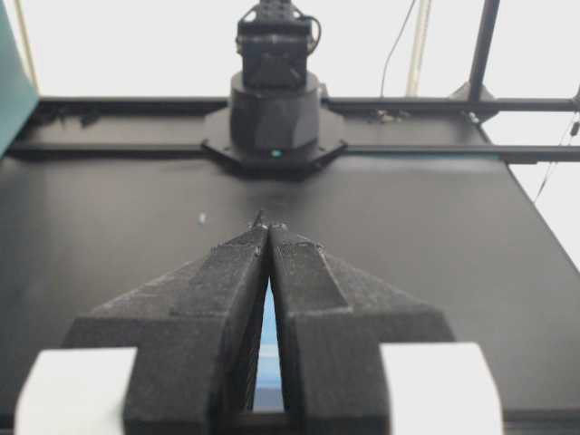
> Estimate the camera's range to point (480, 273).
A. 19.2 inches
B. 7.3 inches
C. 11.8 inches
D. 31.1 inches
A. 19.2 inches
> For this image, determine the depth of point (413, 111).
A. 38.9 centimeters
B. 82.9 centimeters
B. 82.9 centimeters
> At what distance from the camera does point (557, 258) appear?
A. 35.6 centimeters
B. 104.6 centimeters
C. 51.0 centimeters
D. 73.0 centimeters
C. 51.0 centimeters
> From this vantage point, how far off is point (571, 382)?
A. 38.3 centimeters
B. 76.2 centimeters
A. 38.3 centimeters
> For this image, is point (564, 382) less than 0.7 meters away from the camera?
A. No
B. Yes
B. Yes
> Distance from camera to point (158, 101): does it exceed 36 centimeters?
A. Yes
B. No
A. Yes
